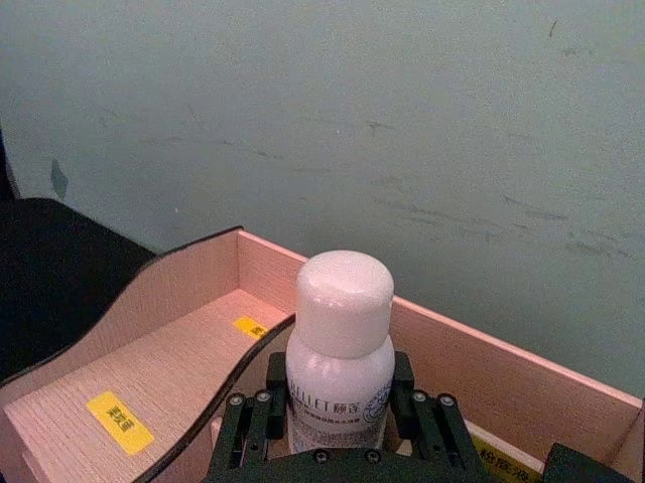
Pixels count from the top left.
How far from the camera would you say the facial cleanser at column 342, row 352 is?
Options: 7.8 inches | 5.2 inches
5.2 inches

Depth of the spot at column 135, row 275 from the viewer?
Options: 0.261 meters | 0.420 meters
0.261 meters

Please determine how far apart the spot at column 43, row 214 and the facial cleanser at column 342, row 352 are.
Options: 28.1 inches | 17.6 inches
28.1 inches

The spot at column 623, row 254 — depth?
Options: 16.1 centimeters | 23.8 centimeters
23.8 centimeters

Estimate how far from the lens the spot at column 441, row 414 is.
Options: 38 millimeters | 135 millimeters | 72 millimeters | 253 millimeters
135 millimeters

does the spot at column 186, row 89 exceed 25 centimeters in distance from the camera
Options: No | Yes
Yes

